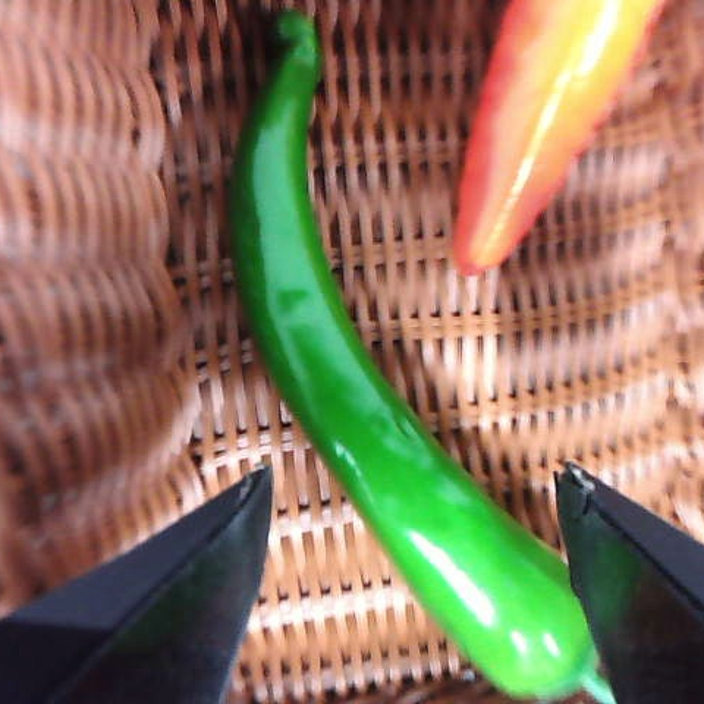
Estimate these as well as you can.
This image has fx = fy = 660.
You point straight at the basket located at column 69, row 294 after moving 66 millimeters left and 38 millimeters up.
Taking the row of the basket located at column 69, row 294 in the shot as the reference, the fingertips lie below it.
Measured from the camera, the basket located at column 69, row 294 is 127 millimeters away.
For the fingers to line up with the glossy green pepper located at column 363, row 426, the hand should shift 12 millimeters left.
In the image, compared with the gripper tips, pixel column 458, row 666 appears lower.
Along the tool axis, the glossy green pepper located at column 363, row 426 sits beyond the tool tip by 16 millimeters.
